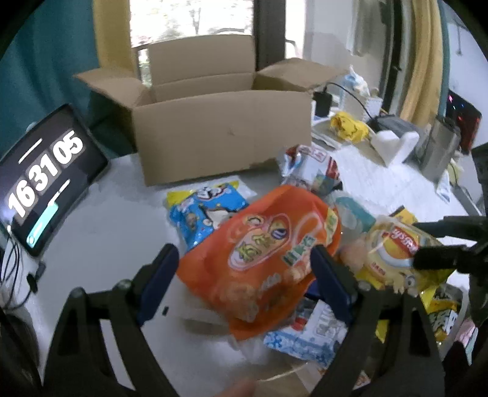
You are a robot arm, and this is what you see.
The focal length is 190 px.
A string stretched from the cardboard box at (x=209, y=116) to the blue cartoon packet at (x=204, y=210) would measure 12 centimeters.
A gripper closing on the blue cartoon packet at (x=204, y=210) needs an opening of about 8 centimeters.
